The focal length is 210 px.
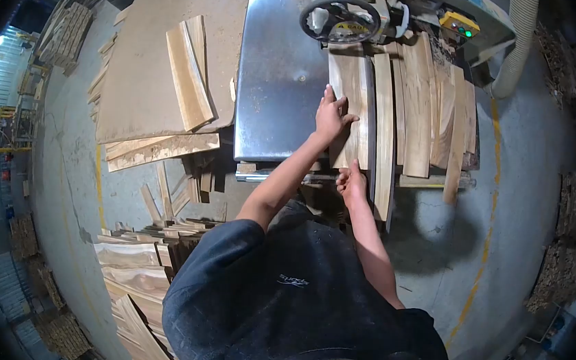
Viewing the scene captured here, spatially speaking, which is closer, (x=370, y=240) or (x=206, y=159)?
(x=370, y=240)

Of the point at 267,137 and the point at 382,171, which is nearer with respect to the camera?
the point at 382,171

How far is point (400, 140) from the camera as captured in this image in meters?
0.558

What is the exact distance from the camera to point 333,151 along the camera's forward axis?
586 mm

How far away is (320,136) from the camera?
50.3cm

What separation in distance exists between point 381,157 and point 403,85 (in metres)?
0.255

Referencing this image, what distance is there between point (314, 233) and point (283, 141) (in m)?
0.303

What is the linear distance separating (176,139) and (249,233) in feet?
1.803

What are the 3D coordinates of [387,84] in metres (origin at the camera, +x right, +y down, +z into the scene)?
(0.286, -0.276, 0.514)

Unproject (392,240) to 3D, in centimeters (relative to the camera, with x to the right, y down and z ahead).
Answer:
(77.9, 44.9, 138.9)

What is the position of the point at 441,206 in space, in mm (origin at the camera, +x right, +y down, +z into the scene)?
(1208, 206, 1327)

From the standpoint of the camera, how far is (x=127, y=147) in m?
0.683

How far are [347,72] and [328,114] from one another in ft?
0.621

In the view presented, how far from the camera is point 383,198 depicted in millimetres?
548

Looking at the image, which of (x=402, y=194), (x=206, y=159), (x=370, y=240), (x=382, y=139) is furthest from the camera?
(x=402, y=194)

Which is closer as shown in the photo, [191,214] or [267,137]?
[267,137]

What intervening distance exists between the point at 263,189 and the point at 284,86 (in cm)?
35.8

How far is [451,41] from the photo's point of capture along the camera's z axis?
520 mm

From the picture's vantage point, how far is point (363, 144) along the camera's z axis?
23.10 inches

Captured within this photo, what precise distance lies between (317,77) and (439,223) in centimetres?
151.9

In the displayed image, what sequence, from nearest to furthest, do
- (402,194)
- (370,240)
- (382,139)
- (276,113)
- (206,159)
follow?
(370,240) → (382,139) → (276,113) → (206,159) → (402,194)

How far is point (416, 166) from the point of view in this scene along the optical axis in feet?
1.801

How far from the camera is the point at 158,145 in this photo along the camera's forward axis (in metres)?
0.690
